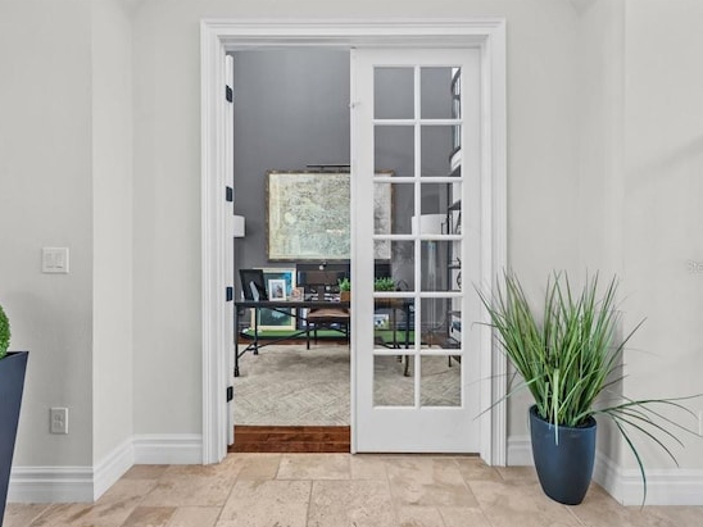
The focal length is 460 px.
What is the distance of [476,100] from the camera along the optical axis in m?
2.52

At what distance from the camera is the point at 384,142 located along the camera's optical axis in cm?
258

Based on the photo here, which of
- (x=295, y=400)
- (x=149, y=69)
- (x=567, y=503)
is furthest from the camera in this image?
(x=295, y=400)

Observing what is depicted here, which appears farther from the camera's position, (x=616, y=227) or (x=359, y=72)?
(x=359, y=72)

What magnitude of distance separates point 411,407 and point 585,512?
0.92 m

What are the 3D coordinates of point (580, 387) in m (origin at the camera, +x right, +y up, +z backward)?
(0.98, -0.54, -1.99)

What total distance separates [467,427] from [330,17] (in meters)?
2.33

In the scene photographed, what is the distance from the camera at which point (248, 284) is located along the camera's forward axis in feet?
16.2

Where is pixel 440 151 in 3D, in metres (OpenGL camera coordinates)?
(0.49, 0.62, -2.56)

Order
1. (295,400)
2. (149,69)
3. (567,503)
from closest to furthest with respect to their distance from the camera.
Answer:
(567,503) < (149,69) < (295,400)

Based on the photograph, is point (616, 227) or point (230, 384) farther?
point (230, 384)

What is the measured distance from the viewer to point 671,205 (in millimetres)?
2071

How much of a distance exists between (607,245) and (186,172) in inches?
83.7

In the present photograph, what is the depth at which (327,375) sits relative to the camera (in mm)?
4333

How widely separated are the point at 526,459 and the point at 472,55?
219cm

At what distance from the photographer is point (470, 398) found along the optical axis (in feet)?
8.27

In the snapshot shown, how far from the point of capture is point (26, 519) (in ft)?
6.13

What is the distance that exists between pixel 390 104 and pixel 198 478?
2.22 meters

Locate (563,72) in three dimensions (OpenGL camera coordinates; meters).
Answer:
(1.11, 1.00, -2.43)

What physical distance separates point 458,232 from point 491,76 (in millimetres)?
836

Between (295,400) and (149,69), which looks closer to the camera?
(149,69)

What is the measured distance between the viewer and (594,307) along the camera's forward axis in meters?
2.24

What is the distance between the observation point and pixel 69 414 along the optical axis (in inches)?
80.4
